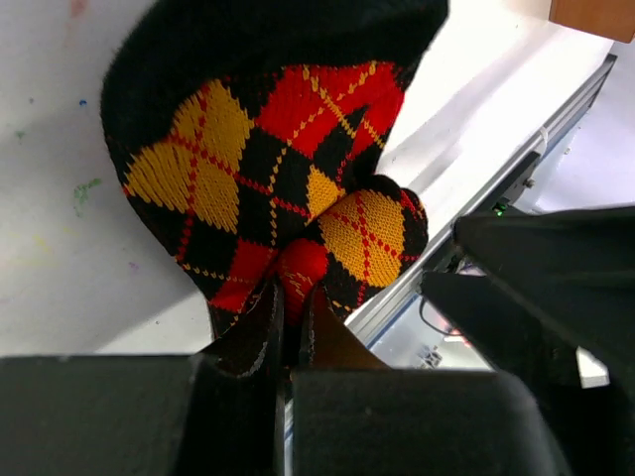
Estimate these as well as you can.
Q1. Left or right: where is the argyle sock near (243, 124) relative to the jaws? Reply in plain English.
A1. Going by the photo, left.

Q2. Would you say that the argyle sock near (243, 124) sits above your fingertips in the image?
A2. Yes.

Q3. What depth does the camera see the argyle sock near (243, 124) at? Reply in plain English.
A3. About 3.8 inches.

